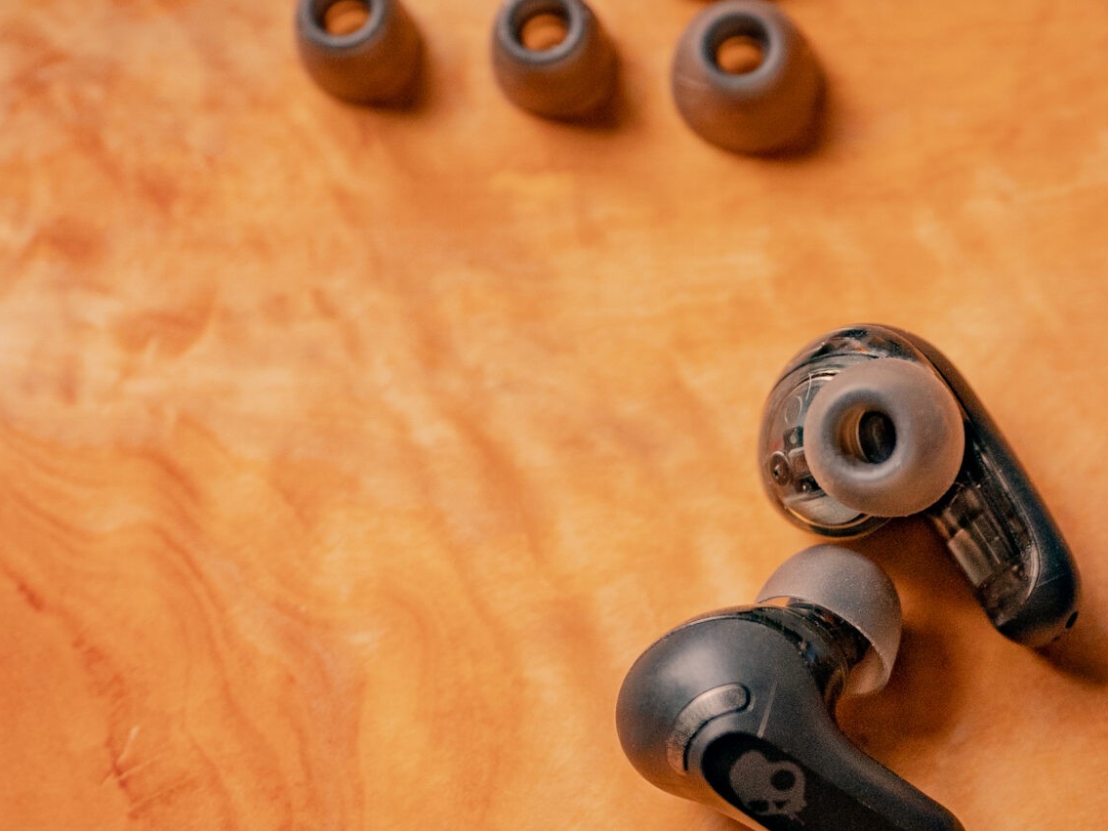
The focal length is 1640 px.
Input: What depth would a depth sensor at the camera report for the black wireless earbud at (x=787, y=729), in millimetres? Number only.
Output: 129
